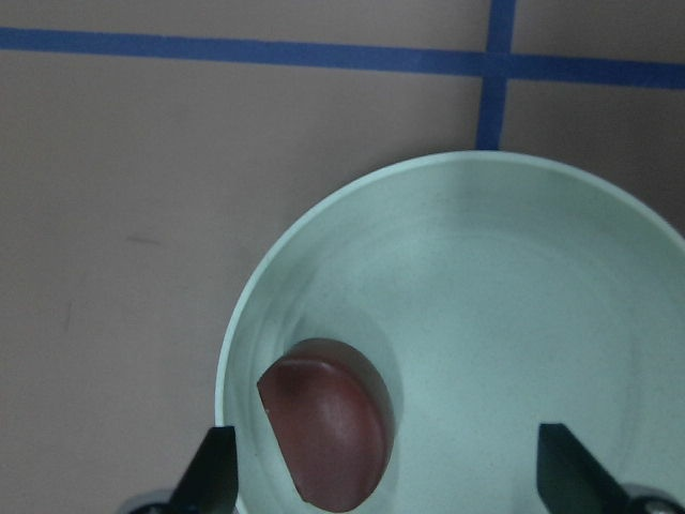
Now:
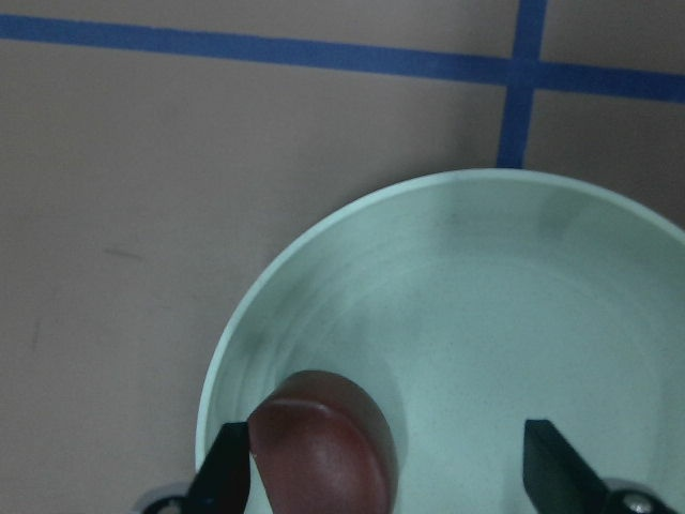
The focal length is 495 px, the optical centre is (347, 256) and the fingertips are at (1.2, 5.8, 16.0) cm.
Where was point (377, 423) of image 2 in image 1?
[375, 381]
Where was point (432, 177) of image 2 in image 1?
[422, 159]
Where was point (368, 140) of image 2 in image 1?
[361, 130]
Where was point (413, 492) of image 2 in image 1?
[410, 444]
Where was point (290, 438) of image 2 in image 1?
[298, 393]
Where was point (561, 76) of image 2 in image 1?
[531, 66]
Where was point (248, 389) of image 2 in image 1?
[260, 355]
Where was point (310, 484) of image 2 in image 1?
[316, 431]
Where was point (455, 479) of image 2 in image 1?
[447, 433]
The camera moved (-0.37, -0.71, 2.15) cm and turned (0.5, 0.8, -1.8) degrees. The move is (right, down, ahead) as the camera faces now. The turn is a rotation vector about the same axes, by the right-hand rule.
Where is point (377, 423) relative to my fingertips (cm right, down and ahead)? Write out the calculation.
Same point in image 1: (375, 381)
Lens distortion: small
With the camera's turn undone = (375, 381) rotated by (-0.5, -0.8, 1.8) degrees = (364, 386)
Parallax in y = 386 - 423 = -37 px
Pixels from centre = 386 - 256 = 130 px
Depth = (focal length * move down - pixels from centre * move ahead) / parallax = (495 * (-0.71) - 130 * 2.15) / (-37) = (-351.45 - 279.5) / (-37) = -630.95 / (-37) = 17.1 cm
Right of the camera = (x - centre x) * depth / focal length = (377 - 347) * 17.1 / 495 = 1.0 cm
Down from the camera = (y - centre y) * depth / focal length = (423 - 256) * 17.1 / 495 = 5.8 cm
From the fingertips = (right, down, depth) - fingertips = (1.0, 5.8, 17.1) - (1.2, 5.8, 16.0) = (-0.2, 0.0, 1.1) cm
Between the fingers? maybe
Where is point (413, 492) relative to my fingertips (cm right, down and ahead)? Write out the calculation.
Same point in image 1: (410, 444)
Lens distortion: small
With the camera's turn undone = (410, 444) rotated by (-0.5, -0.8, 1.8) degrees = (397, 450)
Parallax in y = 450 - 492 = -42 px
Pixels from centre = 450 - 256 = 194 px
Depth = (focal length * move down - pixels from centre * move ahead) / parallax = (495 * (-0.71) - 194 * 2.15) / (-42) = (-351.45 - 417.1) / (-42) = -768.55 / (-42) = 18.3 cm
Right of the camera = (x - centre x) * depth / focal length = (413 - 347) * 18.3 / 495 = 2.4 cm
Down from the camera = (y - centre y) * depth / focal length = (492 - 256) * 18.3 / 495 = 8.7 cm
From the fingertips = (right, down, depth) - fingertips = (2.4, 8.7, 18.3) - (1.2, 5.8, 16.0) = (1.2, 2.9, 2.3) cm
Between the fingers? no
